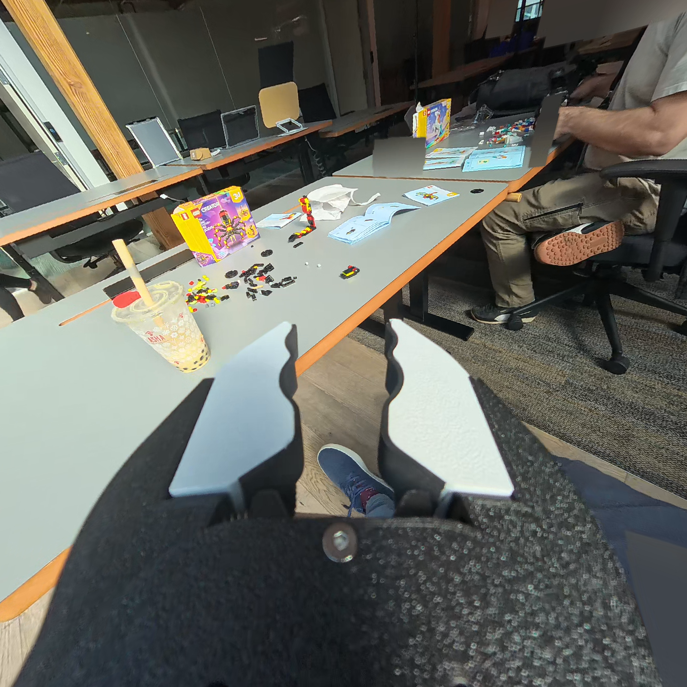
Euclidean the surface at (25, 562)–the surface at (346, 244): 0.71 m
which farther the surface at (25, 562) or the surface at (20, 256): The surface at (20, 256)
camera depth of the surface at (75, 258): 2.11 m
the surface at (133, 84) depth value: 3.08 m
which farther the surface at (61, 83) or the surface at (104, 4): The surface at (104, 4)
depth at the surface at (346, 244): 0.71 m
